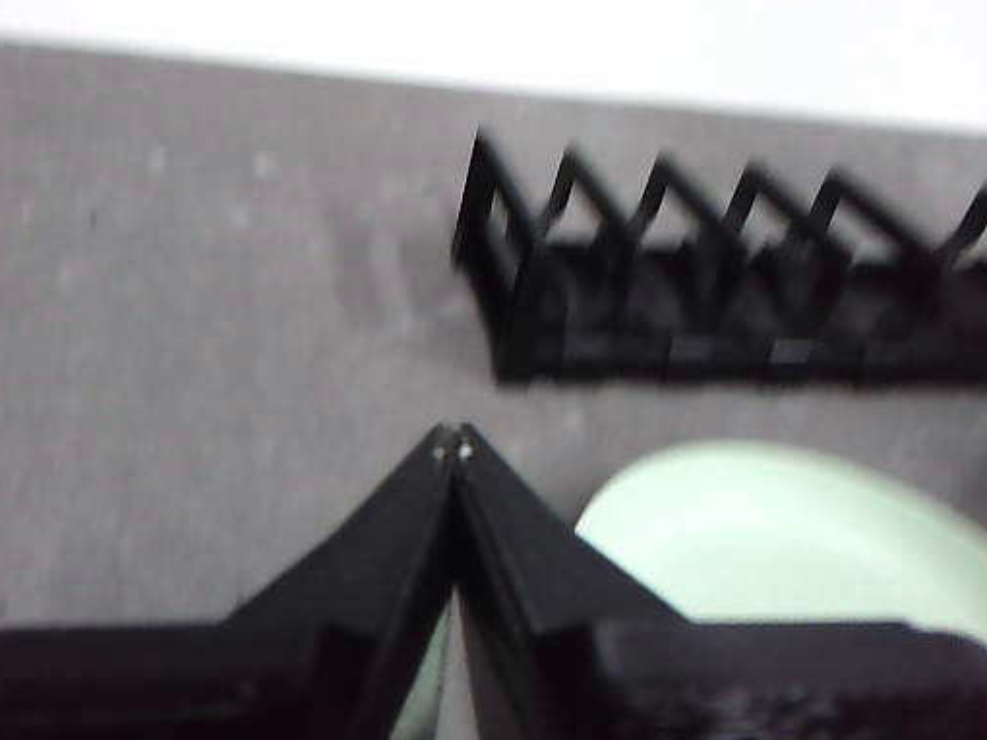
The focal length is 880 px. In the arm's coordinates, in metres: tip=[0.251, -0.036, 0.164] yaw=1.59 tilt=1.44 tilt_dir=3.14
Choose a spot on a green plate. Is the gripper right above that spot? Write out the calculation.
Green plate: at (784, 566)
Where the gripper would land: below the image
Gap right in the image ≈ 0.155 m
Gap up in the image ≈ 0.142 m
Image right, in the arm's axes = (cos(yaw), sin(yaw)) = (cos(1.59), sin(1.59)) = (-0.019, 1.000)
Image up, in the arm's axes = (-sin(yaw), cos(yaw)) = (-1.000, -0.019)
Move = gap right · image right + gap up · image up = 0.155 · (-0.019, 1.000) + 0.142 · (-1.000, -0.019) = (-0.145, 0.152) m
Target = tip + move = (0.251, -0.036) + (-0.145, 0.152) = (0.106, 0.116) m
Distance to move = √((-0.145)² + 0.152²) = 0.210 m
Lined up (within 0.02 m)? 0.210 ≥ 0.02, so no
